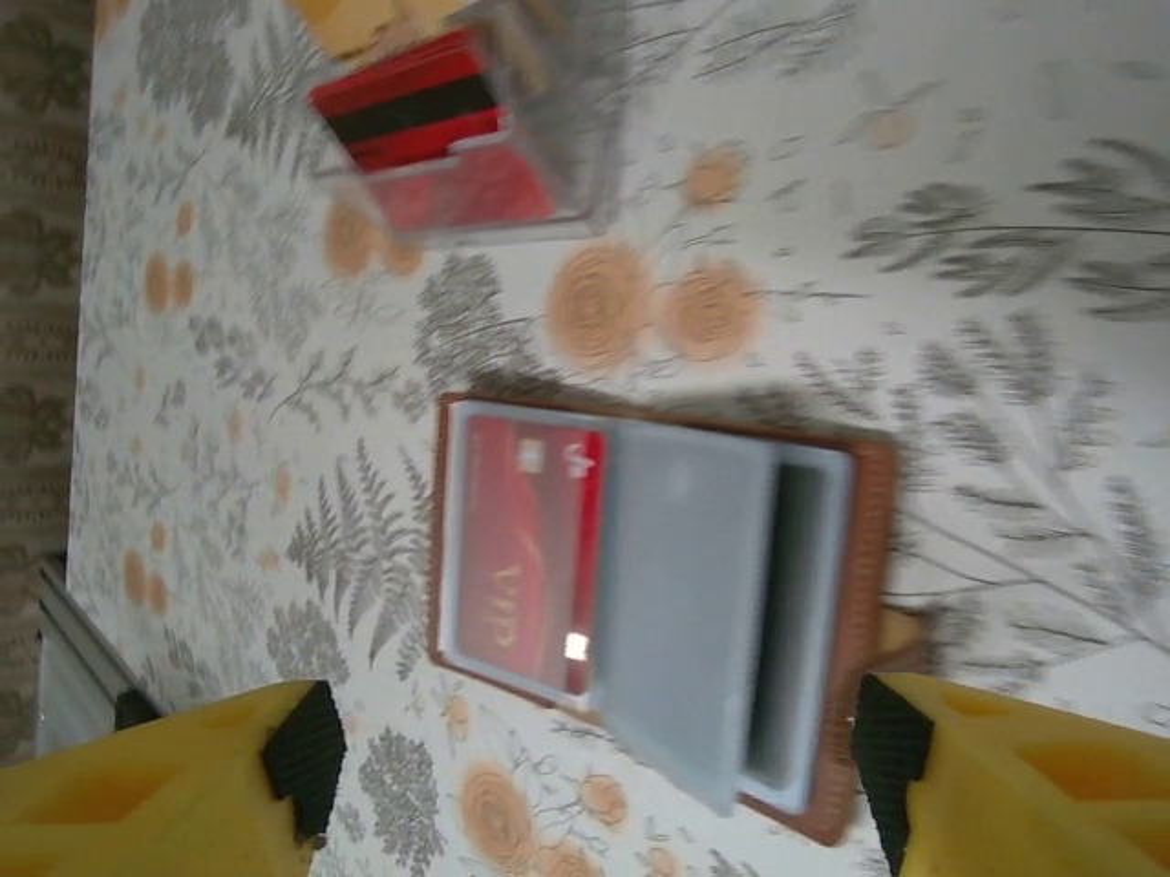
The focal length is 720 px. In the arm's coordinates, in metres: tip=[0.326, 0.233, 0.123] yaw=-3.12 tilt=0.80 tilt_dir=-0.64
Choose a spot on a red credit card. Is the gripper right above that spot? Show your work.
Red credit card: at (521, 550)
Where the gripper would land: (862, 585)
Gap right in the picture ~ -0.108 m
Gap up in the picture ~ 0.001 m
Picture right, in the arm's axes = (cos(yaw), sin(yaw)) = (cos(-3.12), sin(-3.12)) = (-1.000, -0.022)
Picture up, in the arm's axes = (-sin(yaw), cos(yaw)) = (0.022, -1.000)
Move = gap right * picture right + gap up * picture up = -0.108 * (-1.000, -0.022) + 0.001 * (0.022, -1.000) = (0.108, 0.001) m
New position = tip + move = (0.326, 0.233) + (0.108, 0.001) = (0.434, 0.234) m
Distance to move = sqrt(0.108**2 + 0.001**2) = 0.108 m
Lined up (within 0.02 m)? 0.108 >= 0.02, so no
